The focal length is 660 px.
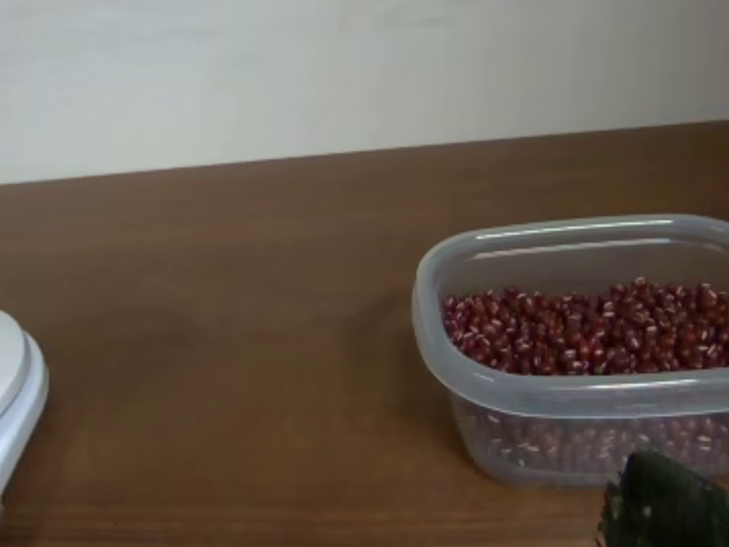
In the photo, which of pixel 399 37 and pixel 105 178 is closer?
pixel 399 37

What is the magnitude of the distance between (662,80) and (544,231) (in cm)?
34.8

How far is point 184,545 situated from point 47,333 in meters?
0.199

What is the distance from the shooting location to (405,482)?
30.5 centimetres

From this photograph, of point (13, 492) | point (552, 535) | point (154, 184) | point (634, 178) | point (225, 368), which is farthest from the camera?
point (154, 184)

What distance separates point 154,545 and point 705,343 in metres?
0.253

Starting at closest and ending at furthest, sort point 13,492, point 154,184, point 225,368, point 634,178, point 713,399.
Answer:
1. point 713,399
2. point 13,492
3. point 225,368
4. point 634,178
5. point 154,184

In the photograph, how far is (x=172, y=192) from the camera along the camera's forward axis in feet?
1.885

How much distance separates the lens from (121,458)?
32.4 centimetres

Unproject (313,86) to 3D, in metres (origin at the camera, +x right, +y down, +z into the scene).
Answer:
(-0.047, -0.168, 0.585)

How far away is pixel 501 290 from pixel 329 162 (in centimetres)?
30.2

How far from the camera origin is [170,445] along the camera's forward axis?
12.99 inches

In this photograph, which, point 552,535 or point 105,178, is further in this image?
point 105,178

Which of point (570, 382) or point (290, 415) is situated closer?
point (570, 382)

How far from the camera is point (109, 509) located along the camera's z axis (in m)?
0.299

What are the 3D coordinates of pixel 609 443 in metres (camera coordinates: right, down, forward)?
(0.093, 0.065, 0.268)

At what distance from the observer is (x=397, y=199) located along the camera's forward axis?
1.760ft

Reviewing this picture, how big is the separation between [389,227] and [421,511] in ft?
0.812

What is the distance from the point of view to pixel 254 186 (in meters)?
0.574

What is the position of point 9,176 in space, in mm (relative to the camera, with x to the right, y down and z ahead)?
(-351, -95, 619)

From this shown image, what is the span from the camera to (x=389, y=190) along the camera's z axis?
21.57 inches

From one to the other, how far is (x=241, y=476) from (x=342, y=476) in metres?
0.047

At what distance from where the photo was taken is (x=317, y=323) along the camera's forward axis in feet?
1.330
